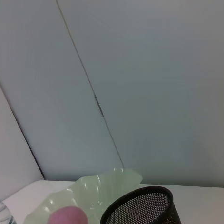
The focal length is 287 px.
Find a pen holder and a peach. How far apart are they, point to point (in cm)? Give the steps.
Pen holder: pixel (142, 209), depth ≈ 35.3 cm
Peach: pixel (67, 219), depth ≈ 46.2 cm
Gap across the image ≈ 13.2 cm
Depth gap = 46.2 − 35.3 = 10.9 cm
Straight-line distance = √(gap across the image² + depth gap²) = √(13.2² + 10.9²) = 17.1 cm
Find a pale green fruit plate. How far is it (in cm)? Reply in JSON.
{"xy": [106, 188], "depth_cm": 58.3}
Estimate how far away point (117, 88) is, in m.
0.566
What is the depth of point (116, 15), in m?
0.498
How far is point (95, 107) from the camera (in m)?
0.631
